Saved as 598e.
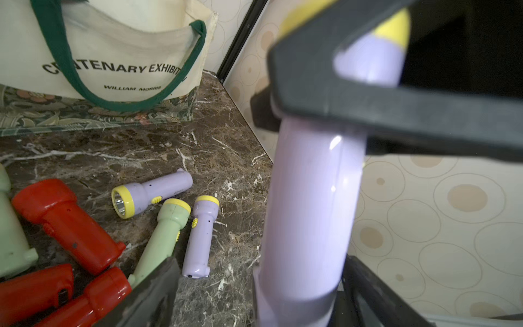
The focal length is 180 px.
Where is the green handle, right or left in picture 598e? left
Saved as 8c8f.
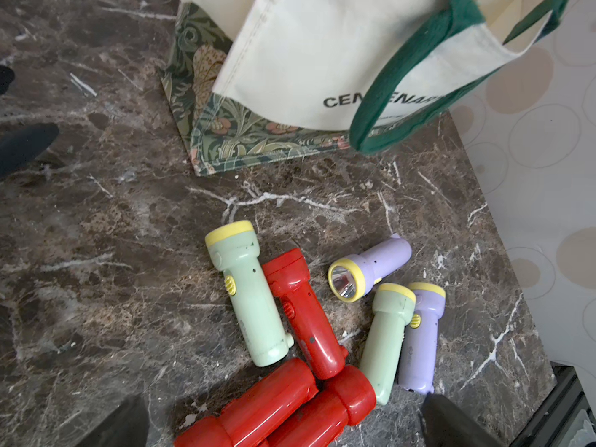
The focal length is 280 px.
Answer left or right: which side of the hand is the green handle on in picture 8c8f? right
